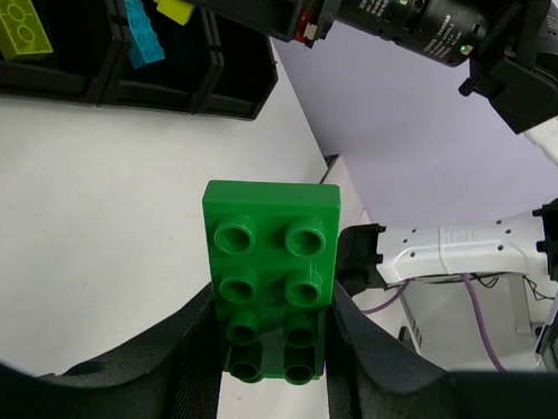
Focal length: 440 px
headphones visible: False.
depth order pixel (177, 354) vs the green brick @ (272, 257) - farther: The green brick @ (272, 257).
